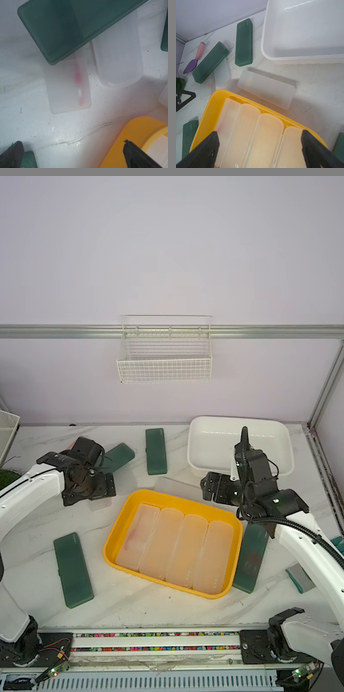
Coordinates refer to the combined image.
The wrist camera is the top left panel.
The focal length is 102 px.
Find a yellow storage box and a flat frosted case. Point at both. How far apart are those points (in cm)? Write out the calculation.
Yellow storage box: pixel (136, 125), depth ≈ 16.0 cm
Flat frosted case: pixel (68, 88), depth ≈ 18.2 cm
Difference in the image plane ≈ 12.2 cm
Depth difference = 18.2 − 16.0 = 2.2 cm
Straight-line distance = √(difference in the image plane² + depth difference²) = √(12.2² + 2.2²) = 12.4 cm
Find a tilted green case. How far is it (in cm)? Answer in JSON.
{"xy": [73, 28], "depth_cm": 12.8}
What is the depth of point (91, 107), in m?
0.19
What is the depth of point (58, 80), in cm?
18.0
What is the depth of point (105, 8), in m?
0.13
